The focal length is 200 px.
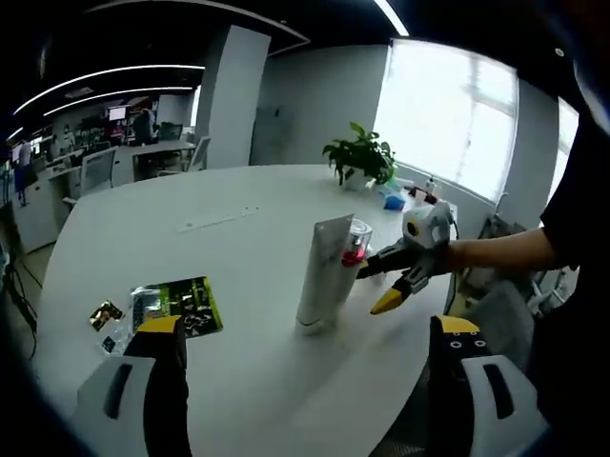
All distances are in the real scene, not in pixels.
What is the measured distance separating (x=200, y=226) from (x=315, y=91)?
3.111 m

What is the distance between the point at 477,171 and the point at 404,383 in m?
2.468

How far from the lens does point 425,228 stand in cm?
26.9

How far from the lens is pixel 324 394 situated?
0.622ft

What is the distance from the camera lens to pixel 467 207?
1788 millimetres

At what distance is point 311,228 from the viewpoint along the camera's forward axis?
583 millimetres

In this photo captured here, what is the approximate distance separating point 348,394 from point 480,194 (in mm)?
2518

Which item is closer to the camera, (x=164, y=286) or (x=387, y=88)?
(x=164, y=286)

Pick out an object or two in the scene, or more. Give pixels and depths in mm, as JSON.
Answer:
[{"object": "white tube", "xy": [322, 274], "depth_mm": 215}]

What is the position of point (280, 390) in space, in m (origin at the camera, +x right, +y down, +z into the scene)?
(-0.035, 0.199, 0.187)

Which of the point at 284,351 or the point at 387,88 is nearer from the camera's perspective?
the point at 284,351

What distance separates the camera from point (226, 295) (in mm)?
309

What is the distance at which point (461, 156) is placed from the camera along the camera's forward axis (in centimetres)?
173.3

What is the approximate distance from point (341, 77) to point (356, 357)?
127.33 inches

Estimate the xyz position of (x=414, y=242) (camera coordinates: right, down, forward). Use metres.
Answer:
(0.173, 0.023, 0.299)

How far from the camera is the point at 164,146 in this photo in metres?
1.945

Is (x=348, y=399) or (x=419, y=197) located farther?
(x=419, y=197)

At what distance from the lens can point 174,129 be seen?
109.69 inches
